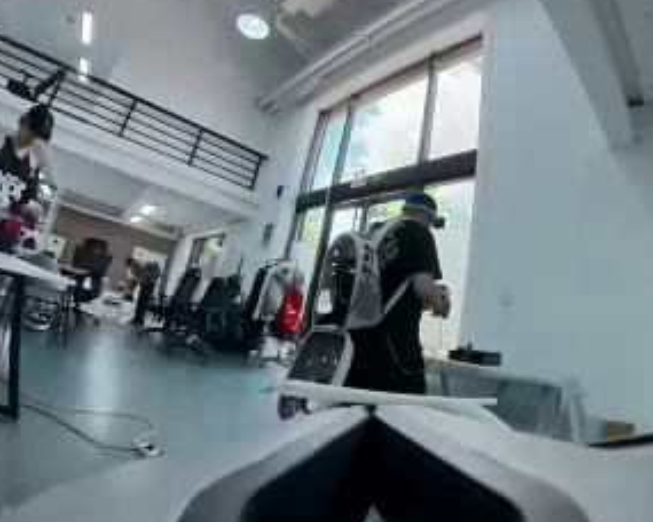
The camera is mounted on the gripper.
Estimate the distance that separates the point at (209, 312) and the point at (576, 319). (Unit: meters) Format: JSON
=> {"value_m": 3.54}
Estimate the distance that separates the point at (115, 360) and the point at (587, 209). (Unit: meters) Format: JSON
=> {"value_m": 4.06}
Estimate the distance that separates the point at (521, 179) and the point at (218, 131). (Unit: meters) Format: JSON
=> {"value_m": 5.18}
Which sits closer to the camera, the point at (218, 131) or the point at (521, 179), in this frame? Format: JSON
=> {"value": "point at (521, 179)"}
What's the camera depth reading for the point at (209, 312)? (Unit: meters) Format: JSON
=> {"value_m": 3.86}
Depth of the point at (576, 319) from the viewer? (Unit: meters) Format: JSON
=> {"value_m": 1.91}
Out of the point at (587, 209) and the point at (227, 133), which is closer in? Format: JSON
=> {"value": "point at (587, 209)"}
